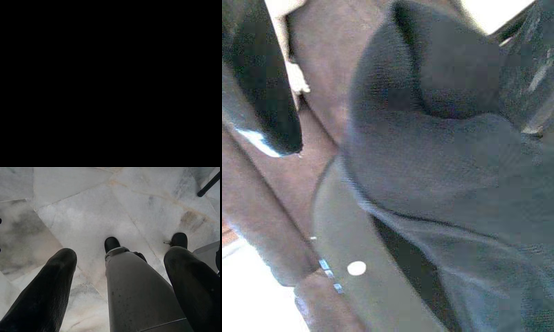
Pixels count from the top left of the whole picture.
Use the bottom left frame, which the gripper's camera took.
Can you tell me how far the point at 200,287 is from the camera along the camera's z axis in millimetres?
65

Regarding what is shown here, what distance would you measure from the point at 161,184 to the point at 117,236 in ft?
0.91

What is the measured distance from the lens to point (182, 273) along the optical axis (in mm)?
79

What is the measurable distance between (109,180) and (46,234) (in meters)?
0.34

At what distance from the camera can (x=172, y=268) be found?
0.292 ft

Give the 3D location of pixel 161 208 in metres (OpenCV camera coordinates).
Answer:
(0.210, -0.176, 0.578)

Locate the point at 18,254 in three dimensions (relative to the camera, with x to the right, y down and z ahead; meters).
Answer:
(-0.402, 0.017, 0.595)

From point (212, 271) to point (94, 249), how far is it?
542 millimetres

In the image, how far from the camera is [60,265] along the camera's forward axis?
0.07 meters

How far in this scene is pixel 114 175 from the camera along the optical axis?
1.811 feet

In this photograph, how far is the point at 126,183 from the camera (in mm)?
559

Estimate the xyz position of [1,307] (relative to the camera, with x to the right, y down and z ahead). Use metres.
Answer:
(-0.515, 0.269, 0.642)

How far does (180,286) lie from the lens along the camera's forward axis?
8.1 centimetres

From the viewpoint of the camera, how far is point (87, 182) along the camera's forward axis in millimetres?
553

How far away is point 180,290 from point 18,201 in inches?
26.54

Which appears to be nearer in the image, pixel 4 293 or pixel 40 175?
pixel 40 175

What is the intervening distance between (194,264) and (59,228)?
1.893 feet

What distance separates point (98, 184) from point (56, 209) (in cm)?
20.2

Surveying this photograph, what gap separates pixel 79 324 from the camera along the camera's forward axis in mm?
653
